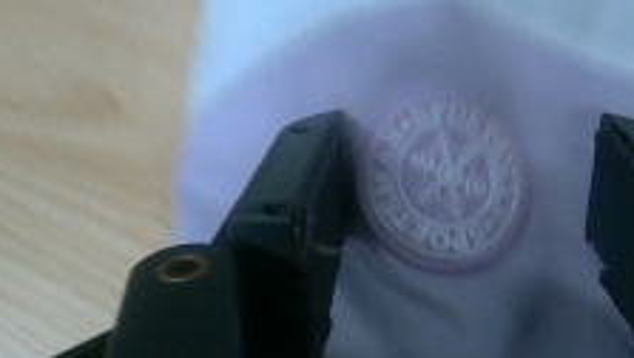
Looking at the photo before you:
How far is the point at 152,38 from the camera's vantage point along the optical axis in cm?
16.9

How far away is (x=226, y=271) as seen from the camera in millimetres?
71

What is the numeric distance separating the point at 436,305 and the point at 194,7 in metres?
0.106

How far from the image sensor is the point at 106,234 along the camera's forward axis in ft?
0.504

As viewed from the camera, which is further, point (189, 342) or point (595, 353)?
point (595, 353)

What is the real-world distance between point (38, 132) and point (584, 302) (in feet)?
0.447

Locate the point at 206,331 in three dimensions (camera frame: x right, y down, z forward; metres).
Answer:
(-0.010, 0.014, 0.062)

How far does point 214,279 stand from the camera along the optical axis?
0.070 m

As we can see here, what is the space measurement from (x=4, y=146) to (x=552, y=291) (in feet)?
0.451

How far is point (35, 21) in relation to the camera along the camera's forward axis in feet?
0.587

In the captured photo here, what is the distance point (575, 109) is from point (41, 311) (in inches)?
4.92

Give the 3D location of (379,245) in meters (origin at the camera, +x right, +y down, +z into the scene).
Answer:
(0.011, 0.012, 0.109)

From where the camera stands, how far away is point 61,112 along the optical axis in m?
0.167

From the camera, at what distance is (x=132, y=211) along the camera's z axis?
154mm

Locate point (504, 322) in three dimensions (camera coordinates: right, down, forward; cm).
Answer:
(3.2, 2.4, 10.3)

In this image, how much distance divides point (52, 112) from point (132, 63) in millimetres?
23

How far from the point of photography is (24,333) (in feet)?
0.493

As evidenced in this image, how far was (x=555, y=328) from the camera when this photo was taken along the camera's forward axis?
0.334 feet

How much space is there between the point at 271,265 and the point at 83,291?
0.090 metres
